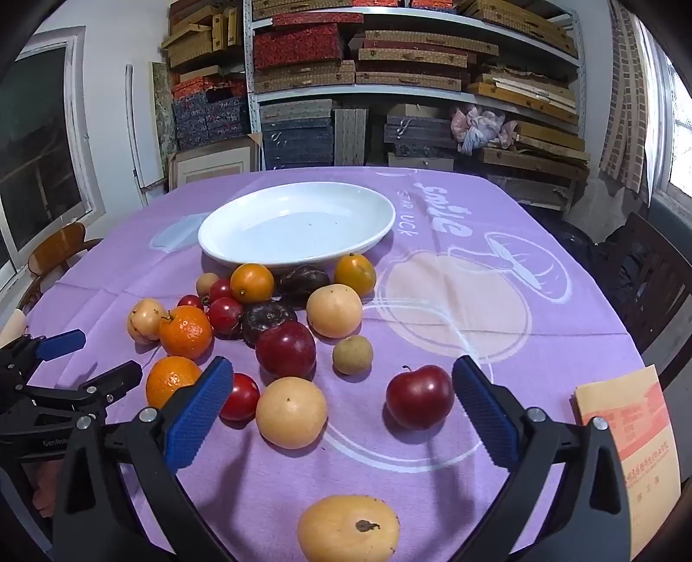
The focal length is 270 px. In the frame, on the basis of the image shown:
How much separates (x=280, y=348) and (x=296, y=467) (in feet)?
0.248

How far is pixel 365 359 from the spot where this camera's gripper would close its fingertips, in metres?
0.047

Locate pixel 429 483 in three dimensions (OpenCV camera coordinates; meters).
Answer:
(0.050, 0.114, 0.115)

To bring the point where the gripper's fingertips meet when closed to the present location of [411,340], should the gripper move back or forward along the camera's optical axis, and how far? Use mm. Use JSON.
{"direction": "forward", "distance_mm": 73}

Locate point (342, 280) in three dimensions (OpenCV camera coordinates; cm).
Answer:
(0.1, -0.4, 23.2)

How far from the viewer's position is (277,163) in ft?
4.447

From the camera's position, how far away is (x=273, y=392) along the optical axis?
0.140 meters

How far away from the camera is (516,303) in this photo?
230 millimetres

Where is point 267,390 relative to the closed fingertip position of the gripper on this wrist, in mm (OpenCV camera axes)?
(-45, 26, 16)

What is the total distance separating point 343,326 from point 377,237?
0.364ft

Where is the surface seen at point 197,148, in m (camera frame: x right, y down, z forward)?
(-0.846, -0.803, 1.255)

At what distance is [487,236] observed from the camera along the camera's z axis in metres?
0.345

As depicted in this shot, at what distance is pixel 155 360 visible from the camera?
18.6 centimetres

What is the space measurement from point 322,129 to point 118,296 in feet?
4.229

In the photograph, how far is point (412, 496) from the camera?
110 mm

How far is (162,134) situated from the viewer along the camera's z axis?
118.9cm

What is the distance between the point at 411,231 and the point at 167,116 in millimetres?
1773

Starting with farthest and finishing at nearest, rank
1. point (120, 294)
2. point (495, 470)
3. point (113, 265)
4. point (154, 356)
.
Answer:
point (113, 265)
point (120, 294)
point (154, 356)
point (495, 470)

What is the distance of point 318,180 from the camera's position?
57.6 cm

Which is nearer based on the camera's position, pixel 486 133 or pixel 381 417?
pixel 381 417

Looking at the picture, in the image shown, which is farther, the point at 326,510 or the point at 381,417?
the point at 381,417

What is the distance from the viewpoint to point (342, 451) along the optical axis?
0.446ft

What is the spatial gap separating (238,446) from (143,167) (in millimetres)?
1695

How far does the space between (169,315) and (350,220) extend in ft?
0.872

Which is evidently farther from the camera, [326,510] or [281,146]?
[281,146]

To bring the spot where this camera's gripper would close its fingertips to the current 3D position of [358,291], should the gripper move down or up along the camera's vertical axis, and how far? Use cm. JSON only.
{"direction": "up", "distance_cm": 3.1}

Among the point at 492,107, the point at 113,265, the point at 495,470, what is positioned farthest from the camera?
the point at 492,107
